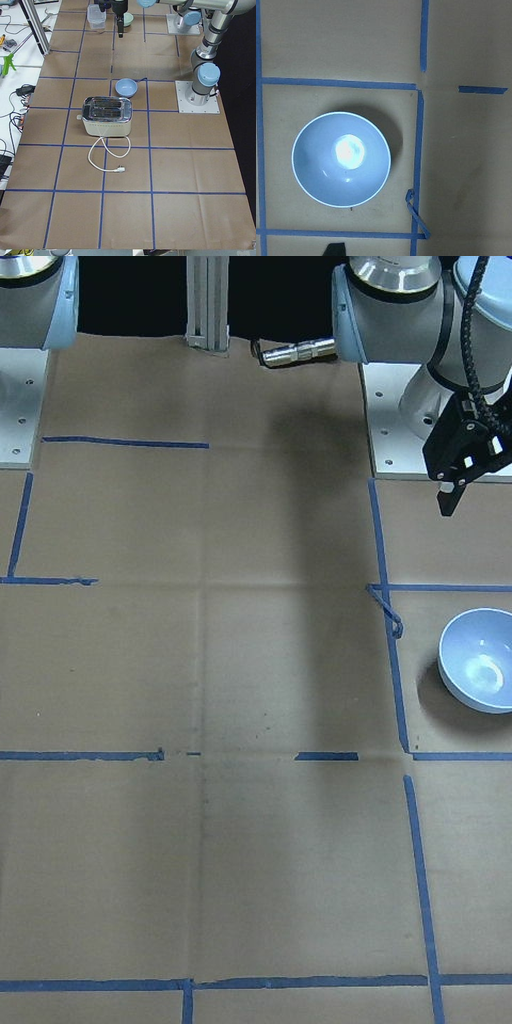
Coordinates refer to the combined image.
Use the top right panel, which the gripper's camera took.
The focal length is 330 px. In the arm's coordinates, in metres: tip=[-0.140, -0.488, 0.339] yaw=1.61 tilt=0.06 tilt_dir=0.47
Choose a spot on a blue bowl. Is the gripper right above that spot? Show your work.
Blue bowl: pixel (341, 159)
Where the gripper would land: (425, 130)
Offset right in the picture: about -0.128 m
Offset up in the picture: about -0.042 m
Picture right, in the arm's axes = (cos(yaw), sin(yaw)) = (cos(1.61), sin(1.61)) = (-0.039, 0.999)
Picture up, in the arm's axes = (-sin(yaw), cos(yaw)) = (-0.999, -0.039)
Move = offset right * picture right + offset up * picture up = -0.128 * (-0.039, 0.999) + (-0.042) * (-0.999, -0.039) = (0.047, -0.126) m
New position = tip + move = (-0.140, -0.488) + (0.047, -0.126) = (-0.093, -0.614) m
Distance to move = sqrt(0.047^2 + (-0.126)^2) = 0.134 m
Lined up (within 0.02 m)? 0.134 >= 0.02, so no
